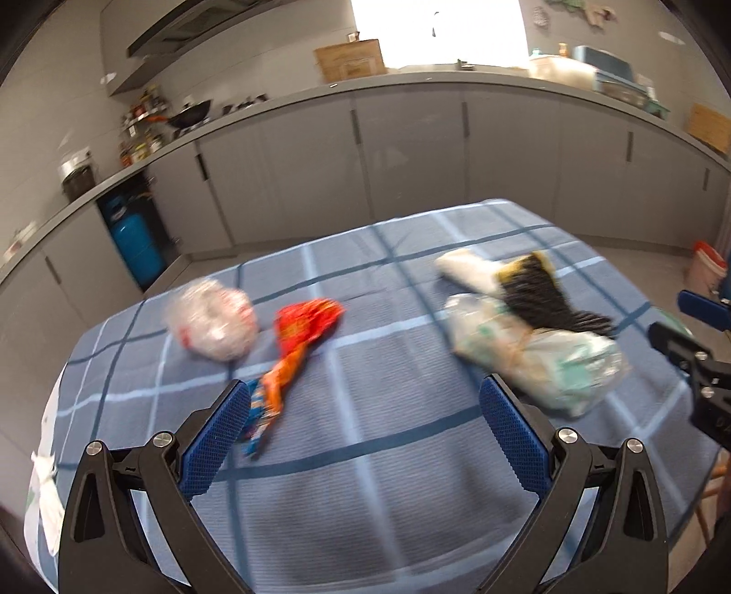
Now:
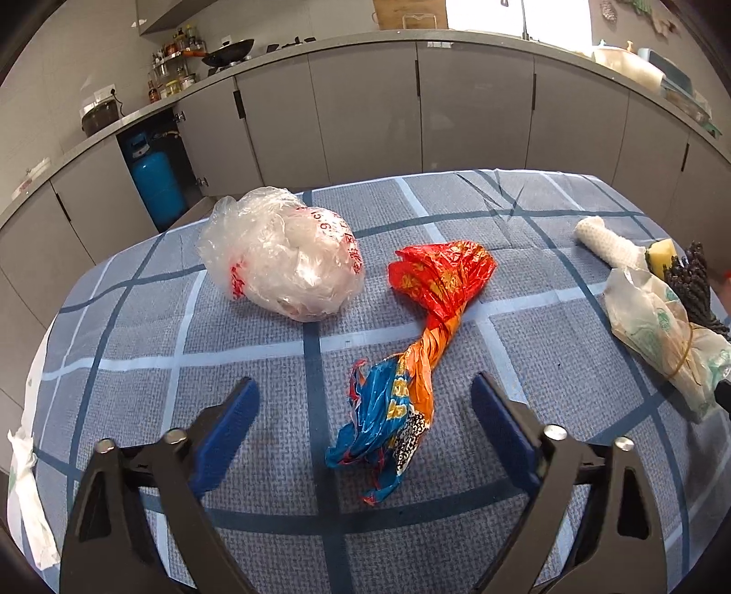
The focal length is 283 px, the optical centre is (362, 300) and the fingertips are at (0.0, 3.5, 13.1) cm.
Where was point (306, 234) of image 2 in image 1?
[218, 309]
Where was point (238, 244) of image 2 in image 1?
[182, 317]
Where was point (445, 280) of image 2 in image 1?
[292, 329]
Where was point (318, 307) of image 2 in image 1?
[229, 352]
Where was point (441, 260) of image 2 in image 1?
[292, 317]
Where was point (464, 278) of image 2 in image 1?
[306, 326]
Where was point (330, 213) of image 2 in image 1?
[235, 291]
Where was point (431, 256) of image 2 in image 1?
[287, 314]
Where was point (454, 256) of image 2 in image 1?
[300, 312]
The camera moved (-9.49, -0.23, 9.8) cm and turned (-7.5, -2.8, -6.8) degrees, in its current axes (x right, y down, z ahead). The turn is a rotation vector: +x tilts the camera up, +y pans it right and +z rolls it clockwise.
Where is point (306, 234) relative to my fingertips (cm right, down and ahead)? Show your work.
Match in image 1: (218, 309)
Lens distortion: too large to triangulate
Estimated depth ≈ 16.2 cm
Right of the camera ≈ -3.3 cm
Down from the camera ≈ -3.9 cm
Offset = (right, down, depth) − fingertips = (-3.3, -3.9, 16.2) − (0.0, 3.5, 13.1) = (-3.3, -7.4, 3.1) cm
If I closed now, would that point be between the fingertips? no
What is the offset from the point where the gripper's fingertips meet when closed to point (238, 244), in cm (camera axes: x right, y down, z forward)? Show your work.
Match in image 1: (182, 317)
Lens distortion: too large to triangulate
Estimated depth ≈ 15.2 cm
Right of the camera ≈ -7.3 cm
Down from the camera ≈ -3.3 cm
Offset = (right, down, depth) − fingertips = (-7.3, -3.3, 15.2) − (0.0, 3.5, 13.1) = (-7.3, -6.8, 2.1) cm
If I closed now, would that point be between the fingertips? no
